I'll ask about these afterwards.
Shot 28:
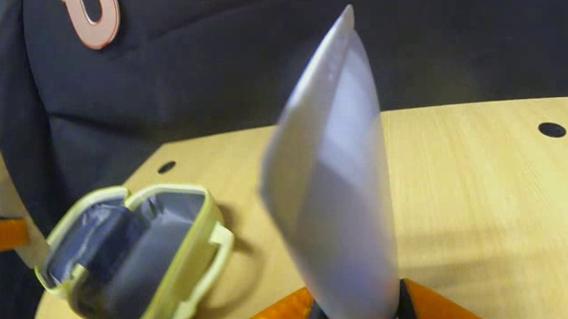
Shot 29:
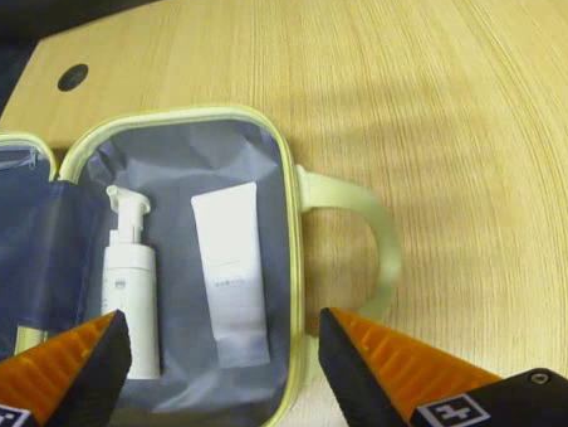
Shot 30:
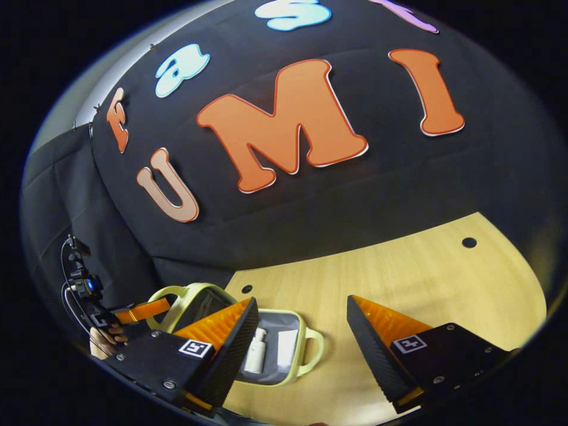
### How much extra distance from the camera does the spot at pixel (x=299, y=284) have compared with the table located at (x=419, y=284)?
About 0.247 m further away.

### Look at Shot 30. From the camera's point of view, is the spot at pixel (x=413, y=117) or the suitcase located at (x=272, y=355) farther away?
The suitcase located at (x=272, y=355) is more distant.

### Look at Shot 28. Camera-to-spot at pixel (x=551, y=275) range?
Close to 0.179 m.

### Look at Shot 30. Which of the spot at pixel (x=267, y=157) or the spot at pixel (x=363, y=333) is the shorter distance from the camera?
The spot at pixel (x=363, y=333) is nearer.

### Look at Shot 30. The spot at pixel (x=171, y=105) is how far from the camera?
Looks like 0.378 m.

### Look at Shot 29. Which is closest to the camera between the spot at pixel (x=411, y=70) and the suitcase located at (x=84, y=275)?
I'd say the suitcase located at (x=84, y=275).

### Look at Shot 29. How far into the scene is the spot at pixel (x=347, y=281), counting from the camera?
I'd estimate 0.314 m.

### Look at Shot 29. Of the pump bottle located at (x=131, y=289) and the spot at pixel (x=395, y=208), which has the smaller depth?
The pump bottle located at (x=131, y=289) sits closer.

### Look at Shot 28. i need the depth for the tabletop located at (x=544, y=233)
About 0.226 m from the camera.

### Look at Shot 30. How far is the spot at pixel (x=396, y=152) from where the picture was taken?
It's 0.391 m away.

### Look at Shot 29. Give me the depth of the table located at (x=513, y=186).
Around 0.323 m.

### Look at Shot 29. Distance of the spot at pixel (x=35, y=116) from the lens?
It's roughly 0.505 m from the lens.

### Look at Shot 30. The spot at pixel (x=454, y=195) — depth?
0.428 m from the camera.

